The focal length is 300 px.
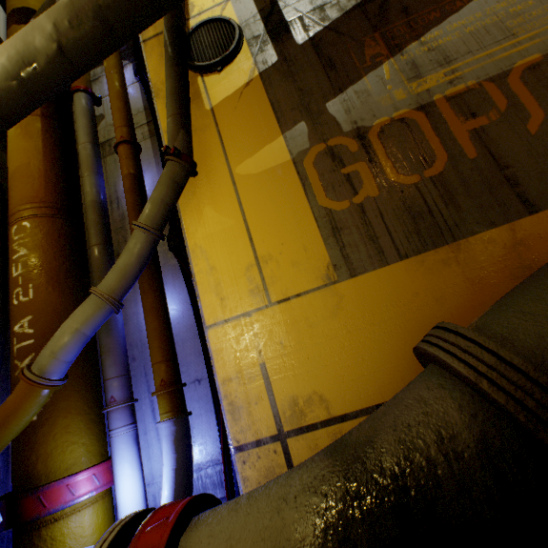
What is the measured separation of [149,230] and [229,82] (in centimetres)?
210

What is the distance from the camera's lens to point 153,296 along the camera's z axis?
3.19 metres

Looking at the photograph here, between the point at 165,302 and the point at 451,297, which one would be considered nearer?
the point at 451,297

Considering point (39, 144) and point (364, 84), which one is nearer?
point (364, 84)

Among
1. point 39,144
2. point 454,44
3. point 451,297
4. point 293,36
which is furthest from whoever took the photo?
point 39,144

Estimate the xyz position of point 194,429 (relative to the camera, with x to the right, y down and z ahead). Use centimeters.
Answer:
(-80, 158, 317)

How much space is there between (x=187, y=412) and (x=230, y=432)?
0.56m

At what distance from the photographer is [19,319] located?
311 centimetres

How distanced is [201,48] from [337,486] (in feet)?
15.1

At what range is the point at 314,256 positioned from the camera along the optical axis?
283 cm

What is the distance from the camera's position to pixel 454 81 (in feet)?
9.57

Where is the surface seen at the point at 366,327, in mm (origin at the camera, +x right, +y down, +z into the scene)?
(782, 447, 2583)

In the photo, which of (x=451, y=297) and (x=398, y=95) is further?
(x=398, y=95)

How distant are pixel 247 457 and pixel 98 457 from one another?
5.05ft

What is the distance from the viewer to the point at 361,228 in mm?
2790

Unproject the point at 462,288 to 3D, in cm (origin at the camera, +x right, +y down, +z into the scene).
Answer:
(154, 11, 248)

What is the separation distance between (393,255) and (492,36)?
2.48 metres

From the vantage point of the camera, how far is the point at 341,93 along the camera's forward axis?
10.4 ft

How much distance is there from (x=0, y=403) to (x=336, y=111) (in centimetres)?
469

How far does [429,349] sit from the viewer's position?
4.83 ft

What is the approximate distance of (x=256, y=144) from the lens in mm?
3274

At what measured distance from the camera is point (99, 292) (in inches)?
105

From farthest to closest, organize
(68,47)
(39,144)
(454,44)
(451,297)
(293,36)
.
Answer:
(39,144), (293,36), (454,44), (68,47), (451,297)
